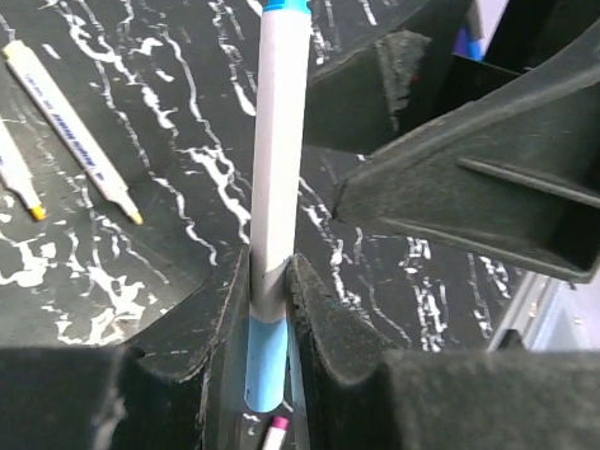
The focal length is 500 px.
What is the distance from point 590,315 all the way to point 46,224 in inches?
29.41

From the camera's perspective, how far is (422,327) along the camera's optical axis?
0.467 meters

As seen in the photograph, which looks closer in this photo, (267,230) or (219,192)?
(267,230)

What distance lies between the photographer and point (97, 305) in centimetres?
26.0

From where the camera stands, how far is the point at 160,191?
0.964ft

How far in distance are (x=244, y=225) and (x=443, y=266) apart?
25.0 centimetres

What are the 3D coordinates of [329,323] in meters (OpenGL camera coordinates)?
(0.005, -0.018, -0.092)

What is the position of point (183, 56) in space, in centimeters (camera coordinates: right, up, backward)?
(-7.6, 11.0, -31.6)

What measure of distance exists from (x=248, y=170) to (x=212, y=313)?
0.255 meters

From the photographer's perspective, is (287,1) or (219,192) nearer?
(287,1)

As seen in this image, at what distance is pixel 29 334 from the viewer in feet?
0.772

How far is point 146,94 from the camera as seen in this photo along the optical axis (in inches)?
11.61

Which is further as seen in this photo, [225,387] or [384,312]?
[384,312]

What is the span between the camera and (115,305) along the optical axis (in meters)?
0.266

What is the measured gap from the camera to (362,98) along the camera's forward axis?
0.196 m

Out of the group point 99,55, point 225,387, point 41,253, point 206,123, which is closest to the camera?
point 225,387

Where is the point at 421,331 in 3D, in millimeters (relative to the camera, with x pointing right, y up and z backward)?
(110, -96, -465)

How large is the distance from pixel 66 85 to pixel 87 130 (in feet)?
0.086

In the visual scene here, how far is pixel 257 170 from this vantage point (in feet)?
0.444

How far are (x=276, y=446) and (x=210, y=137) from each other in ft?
0.666

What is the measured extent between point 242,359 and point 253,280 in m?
0.028

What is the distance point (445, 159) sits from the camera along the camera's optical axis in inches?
5.23

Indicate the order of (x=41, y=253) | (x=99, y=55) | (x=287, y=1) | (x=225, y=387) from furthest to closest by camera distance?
(x=99, y=55)
(x=41, y=253)
(x=287, y=1)
(x=225, y=387)
